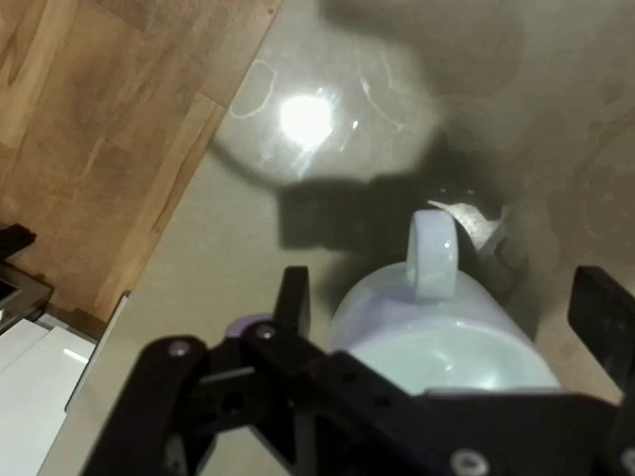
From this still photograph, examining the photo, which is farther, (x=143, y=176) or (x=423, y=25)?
(x=143, y=176)

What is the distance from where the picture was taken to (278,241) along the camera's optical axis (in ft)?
0.71

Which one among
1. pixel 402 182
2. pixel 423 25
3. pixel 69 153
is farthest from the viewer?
pixel 69 153

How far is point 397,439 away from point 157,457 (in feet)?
0.13

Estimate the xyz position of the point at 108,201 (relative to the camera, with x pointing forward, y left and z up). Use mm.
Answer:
(1221, 505, 88)

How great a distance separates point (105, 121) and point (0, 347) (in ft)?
1.81

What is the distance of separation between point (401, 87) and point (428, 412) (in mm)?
142

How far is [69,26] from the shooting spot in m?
1.09

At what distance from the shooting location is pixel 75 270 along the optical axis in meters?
1.29

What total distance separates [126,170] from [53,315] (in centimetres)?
46.1

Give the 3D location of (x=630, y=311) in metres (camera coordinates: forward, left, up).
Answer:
(0.122, -0.082, -0.019)

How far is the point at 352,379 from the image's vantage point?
0.09 meters

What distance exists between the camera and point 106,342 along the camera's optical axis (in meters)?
0.24

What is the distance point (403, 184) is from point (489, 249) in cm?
4.8

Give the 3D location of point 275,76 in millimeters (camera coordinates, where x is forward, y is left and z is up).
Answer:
(193, 16, 64)

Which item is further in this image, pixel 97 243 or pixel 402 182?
pixel 97 243

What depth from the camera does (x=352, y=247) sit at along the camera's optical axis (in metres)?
0.21

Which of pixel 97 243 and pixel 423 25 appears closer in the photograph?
pixel 423 25

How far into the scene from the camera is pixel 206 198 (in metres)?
0.21

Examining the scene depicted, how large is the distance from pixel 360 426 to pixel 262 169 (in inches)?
5.60

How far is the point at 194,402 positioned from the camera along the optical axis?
0.344 ft

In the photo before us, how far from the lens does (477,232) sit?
206 mm

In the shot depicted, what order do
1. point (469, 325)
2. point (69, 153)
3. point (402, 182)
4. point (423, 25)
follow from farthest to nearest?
point (69, 153), point (402, 182), point (423, 25), point (469, 325)
